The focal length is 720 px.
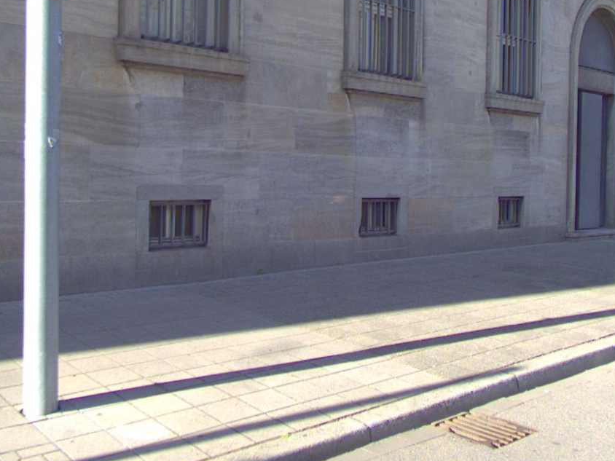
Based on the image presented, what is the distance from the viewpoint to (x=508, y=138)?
12.3 meters

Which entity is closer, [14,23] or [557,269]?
[14,23]

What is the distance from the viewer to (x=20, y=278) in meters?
6.84

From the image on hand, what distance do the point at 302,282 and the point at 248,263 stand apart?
81 centimetres

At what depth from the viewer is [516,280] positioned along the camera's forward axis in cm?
917

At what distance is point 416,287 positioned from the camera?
8.34 meters

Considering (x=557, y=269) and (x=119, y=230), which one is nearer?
(x=119, y=230)

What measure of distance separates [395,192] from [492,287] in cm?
236

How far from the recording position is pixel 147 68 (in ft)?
24.9

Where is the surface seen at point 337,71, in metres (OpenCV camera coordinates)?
(0.39, -2.03, 9.48)

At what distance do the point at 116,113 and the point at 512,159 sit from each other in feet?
24.5

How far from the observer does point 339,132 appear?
9.63m

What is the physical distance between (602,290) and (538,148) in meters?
4.80

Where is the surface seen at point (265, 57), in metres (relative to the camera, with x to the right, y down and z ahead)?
(-0.52, -2.03, 8.68)

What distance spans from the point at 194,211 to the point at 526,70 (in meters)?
7.38

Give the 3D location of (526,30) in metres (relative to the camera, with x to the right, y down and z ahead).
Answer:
(3.87, -3.41, 12.77)

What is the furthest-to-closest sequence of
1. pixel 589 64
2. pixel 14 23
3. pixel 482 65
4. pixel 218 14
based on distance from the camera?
pixel 589 64 > pixel 482 65 > pixel 218 14 > pixel 14 23

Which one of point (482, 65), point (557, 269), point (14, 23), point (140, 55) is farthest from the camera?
point (482, 65)

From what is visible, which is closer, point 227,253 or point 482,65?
point 227,253

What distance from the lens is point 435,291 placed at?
26.8ft

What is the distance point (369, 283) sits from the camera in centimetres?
830

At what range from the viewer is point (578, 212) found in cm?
1413

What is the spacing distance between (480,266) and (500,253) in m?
1.60
